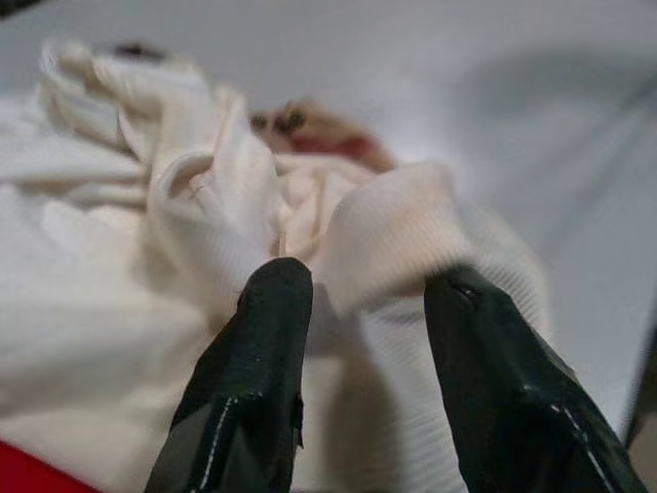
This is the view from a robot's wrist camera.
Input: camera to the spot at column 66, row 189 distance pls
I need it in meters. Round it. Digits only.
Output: 0.17
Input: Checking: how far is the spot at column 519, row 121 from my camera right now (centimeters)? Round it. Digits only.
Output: 27
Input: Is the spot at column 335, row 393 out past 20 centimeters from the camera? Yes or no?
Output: No.
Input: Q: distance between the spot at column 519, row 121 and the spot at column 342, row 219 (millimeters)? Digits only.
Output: 218
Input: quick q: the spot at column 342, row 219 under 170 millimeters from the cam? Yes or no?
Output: Yes.
